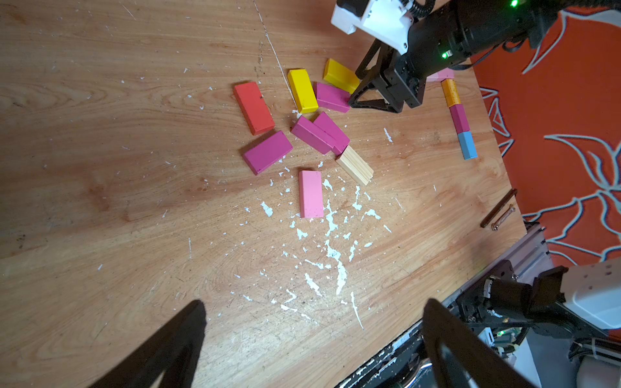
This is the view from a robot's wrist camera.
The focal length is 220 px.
> Quick check: fingertips to the light pink block at (311, 194), along the approach axis, how far?
19.5 cm
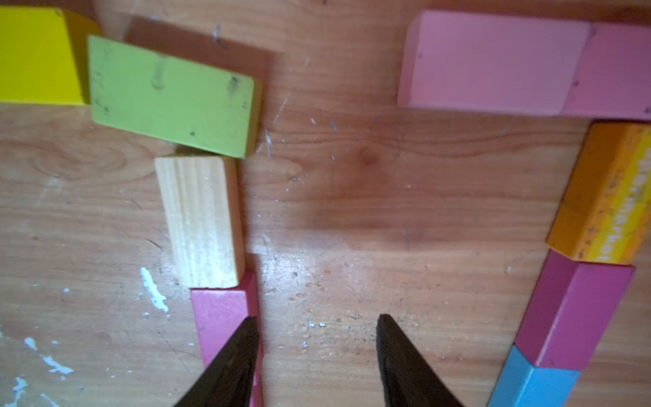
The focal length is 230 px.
> Quick check: fingertips to the blue block at (530, 386), along the approach axis, how far?
0.9 cm
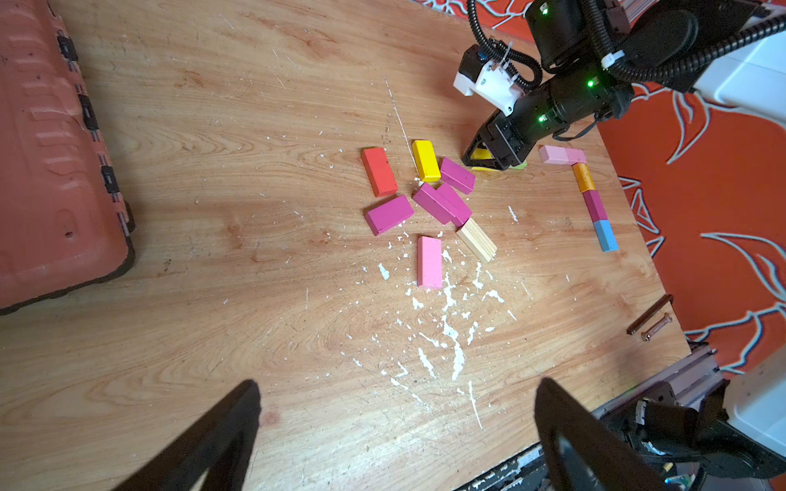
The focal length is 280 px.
> Quick check: fingertips to the light pink block at (430, 246), along the approach axis, how far?
24.9 cm
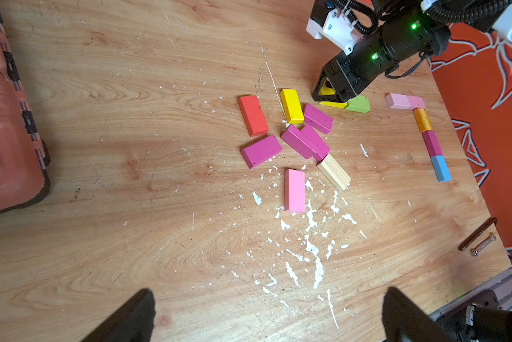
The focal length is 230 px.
> Quick check: fingertips to the yellow block at (295, 118), along the approach axis, how far?
32.4 cm
